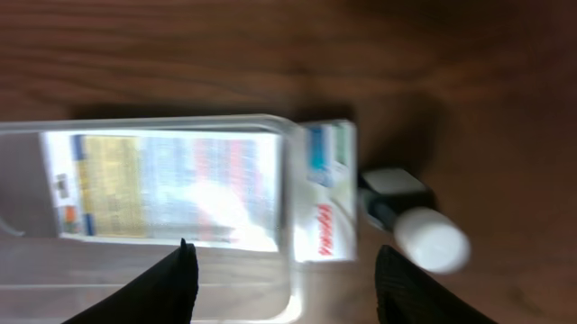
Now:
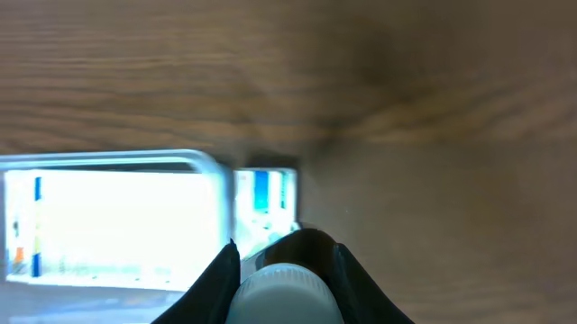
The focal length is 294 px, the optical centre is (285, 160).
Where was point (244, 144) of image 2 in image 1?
[298, 97]
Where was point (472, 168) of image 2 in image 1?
[538, 125]
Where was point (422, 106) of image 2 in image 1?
[496, 56]
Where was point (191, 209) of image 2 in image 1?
[246, 168]
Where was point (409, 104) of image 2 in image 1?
[482, 54]
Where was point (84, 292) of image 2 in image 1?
[137, 246]
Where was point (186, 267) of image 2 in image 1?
[243, 225]
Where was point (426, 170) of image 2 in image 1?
[489, 126]
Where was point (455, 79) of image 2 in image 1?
[540, 23]
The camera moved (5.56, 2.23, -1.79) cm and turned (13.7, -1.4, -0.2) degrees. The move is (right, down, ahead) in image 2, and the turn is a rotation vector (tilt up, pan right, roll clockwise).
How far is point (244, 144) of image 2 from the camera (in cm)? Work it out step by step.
In image 1: (298, 97)
Lens distortion: small
Without the rotation = (298, 97) rotated by (-13.7, 1.4, 0.2) degrees = (305, 168)
Shift in x = 305 − 244 = 61 px
Pixels from centre = 305 − 285 = 20 px
Depth = (focal length × move right − pixels from centre × move ahead) / shift = (294 × 5.56 − 20 × (-1.79)) / 61 = (1634.64 − (-35.8)) / 61 = 1670.44 / 61 = 27.4 cm
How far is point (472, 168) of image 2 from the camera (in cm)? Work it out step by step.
In image 1: (538, 125)
Lens distortion: small
Without the rotation = (538, 125) rotated by (-13.7, 1.4, 0.2) degrees = (551, 197)
Shift in x = 551 − 472 = 79 px
Pixels from centre = 551 − 285 = 266 px
Depth = (focal length × move right − pixels from centre × move ahead) / shift = (294 × 5.56 − 266 × (-1.79)) / 79 = (1634.64 − (-476.14)) / 79 = 2110.78 / 79 = 26.7 cm
